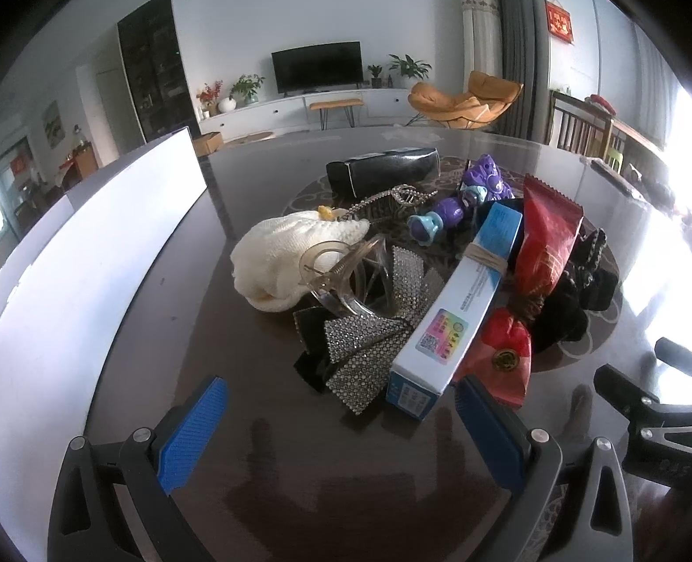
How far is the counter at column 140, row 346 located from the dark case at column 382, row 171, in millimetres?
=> 269 millimetres
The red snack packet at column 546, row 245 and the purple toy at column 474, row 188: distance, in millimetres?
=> 115 millimetres
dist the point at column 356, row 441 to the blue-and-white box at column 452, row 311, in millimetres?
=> 79 millimetres
